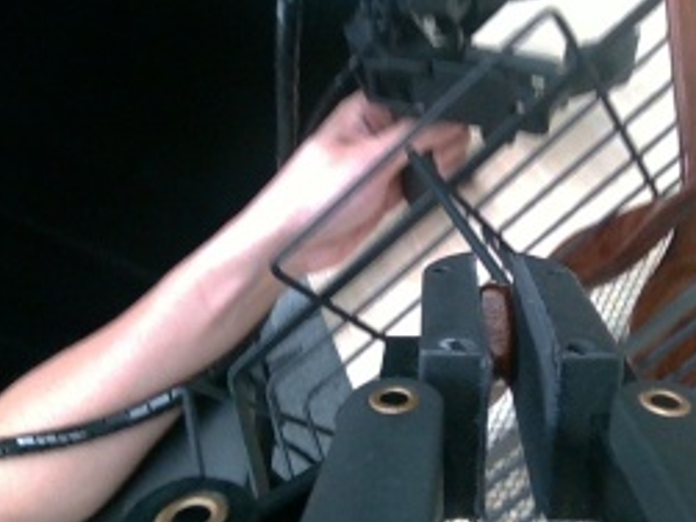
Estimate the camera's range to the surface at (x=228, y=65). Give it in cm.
97.5

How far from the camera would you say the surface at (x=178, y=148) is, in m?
1.061

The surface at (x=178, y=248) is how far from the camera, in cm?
120.7

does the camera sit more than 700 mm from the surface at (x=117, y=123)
Yes.

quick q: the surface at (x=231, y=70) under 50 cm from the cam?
No.

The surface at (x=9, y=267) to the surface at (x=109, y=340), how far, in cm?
90.2

